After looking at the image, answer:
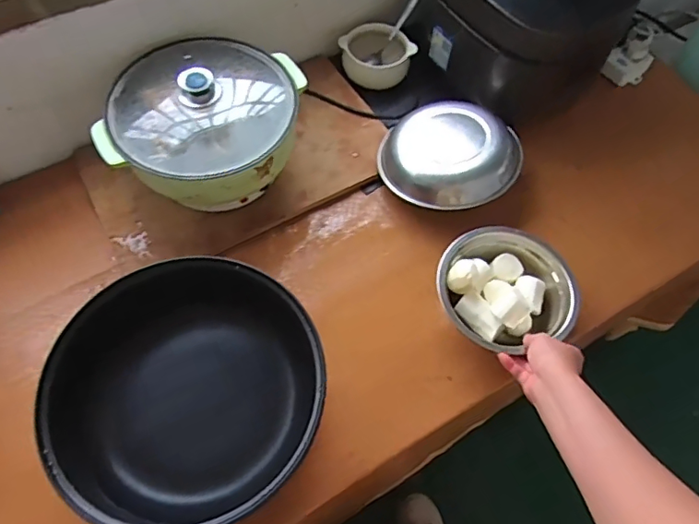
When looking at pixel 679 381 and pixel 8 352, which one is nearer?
pixel 8 352

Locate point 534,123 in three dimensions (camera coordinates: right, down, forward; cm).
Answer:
(27.9, -20.9, 78.9)

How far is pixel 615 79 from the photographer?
897mm

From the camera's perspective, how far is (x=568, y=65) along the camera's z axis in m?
0.743

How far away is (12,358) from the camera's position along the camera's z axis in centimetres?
65.9

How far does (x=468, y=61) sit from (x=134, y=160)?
1.651 ft

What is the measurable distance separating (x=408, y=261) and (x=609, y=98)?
501 mm

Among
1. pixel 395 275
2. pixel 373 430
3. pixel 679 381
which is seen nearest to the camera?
pixel 373 430

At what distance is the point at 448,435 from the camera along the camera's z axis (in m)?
1.029

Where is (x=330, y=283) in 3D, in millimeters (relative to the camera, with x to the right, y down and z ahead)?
(-25, 29, 703)

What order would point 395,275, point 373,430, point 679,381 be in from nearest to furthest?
point 373,430 → point 395,275 → point 679,381

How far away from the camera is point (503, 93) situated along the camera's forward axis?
0.781 meters

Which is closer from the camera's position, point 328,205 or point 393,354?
point 393,354

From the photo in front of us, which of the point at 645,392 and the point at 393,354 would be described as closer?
the point at 393,354

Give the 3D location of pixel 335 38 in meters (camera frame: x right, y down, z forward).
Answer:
(-0.023, -0.362, 0.847)

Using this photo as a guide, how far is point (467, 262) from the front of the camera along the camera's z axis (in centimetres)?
66.0

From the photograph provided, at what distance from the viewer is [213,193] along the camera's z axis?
652mm

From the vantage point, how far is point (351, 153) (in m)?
0.806

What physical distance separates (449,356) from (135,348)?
14.63 inches

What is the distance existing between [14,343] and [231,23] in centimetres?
51.9

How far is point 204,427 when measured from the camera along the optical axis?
58.6cm

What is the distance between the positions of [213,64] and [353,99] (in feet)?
0.816

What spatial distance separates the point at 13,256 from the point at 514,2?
757 millimetres
